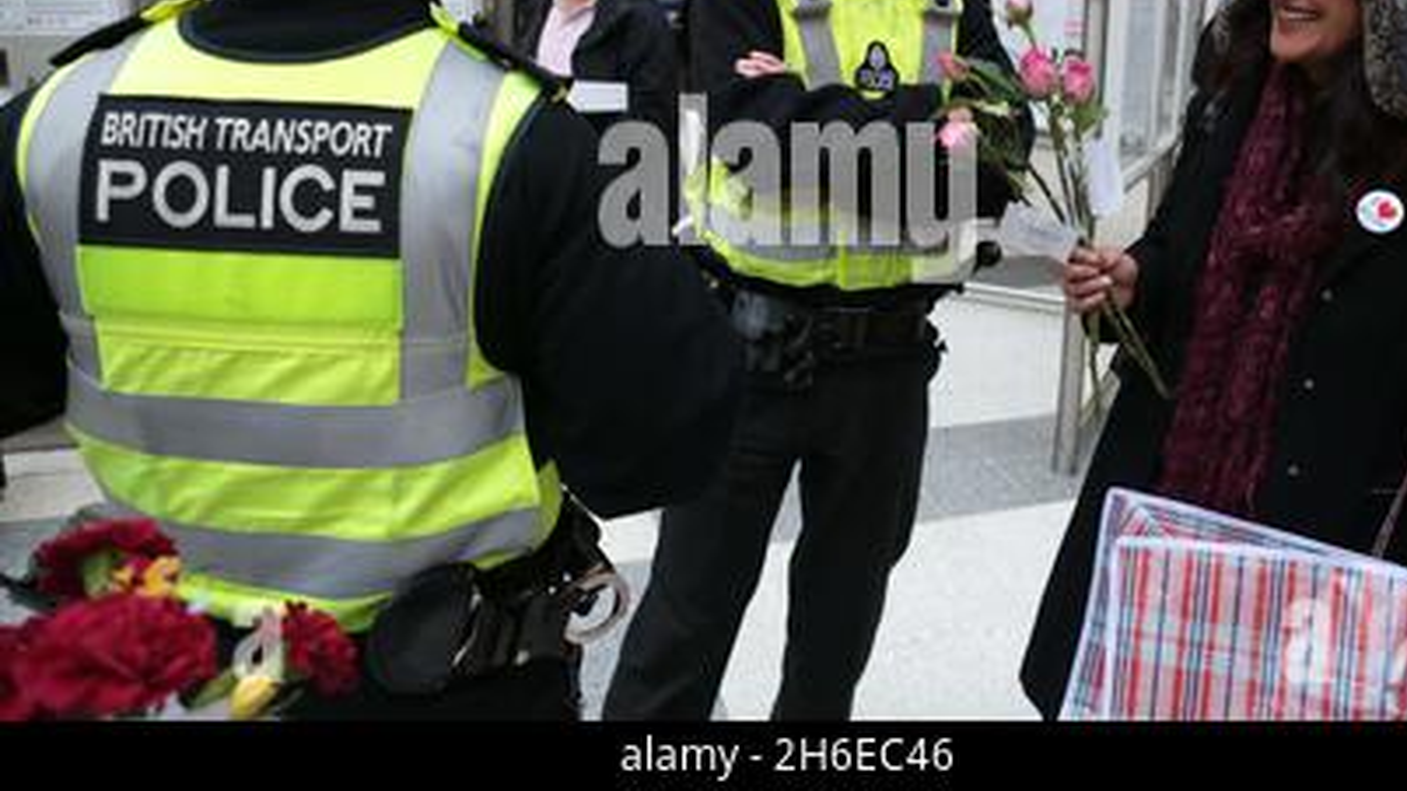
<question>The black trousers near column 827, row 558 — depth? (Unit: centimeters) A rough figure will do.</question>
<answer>about 241 cm</answer>
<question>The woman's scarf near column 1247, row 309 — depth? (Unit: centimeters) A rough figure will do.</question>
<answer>about 197 cm</answer>
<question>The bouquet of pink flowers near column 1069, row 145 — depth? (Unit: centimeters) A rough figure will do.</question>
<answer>about 195 cm</answer>
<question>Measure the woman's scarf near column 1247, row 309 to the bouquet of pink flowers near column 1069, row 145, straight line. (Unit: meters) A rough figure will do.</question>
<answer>about 0.30 m</answer>
